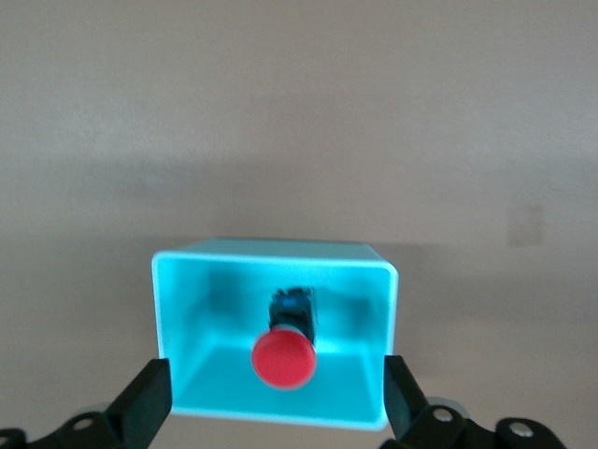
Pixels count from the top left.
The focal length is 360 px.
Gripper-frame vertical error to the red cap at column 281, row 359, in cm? down 2.1 centimeters
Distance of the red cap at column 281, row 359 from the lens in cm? 21.8 centimeters
